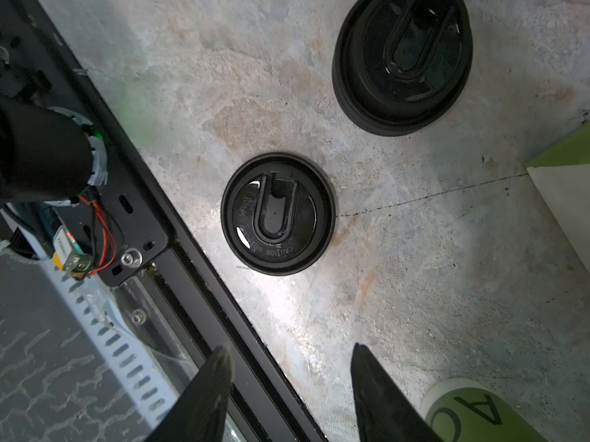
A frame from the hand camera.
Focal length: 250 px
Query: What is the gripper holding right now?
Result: Nothing.
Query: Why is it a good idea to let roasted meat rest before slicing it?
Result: Resting helps the meat keep more of its juices when it's cut.
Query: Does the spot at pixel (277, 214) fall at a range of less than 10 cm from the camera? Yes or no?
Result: No.
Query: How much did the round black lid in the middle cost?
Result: I can't tell its price from the photo.
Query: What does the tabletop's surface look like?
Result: It has a mottled, stone-like look in grey with some brownish patches.
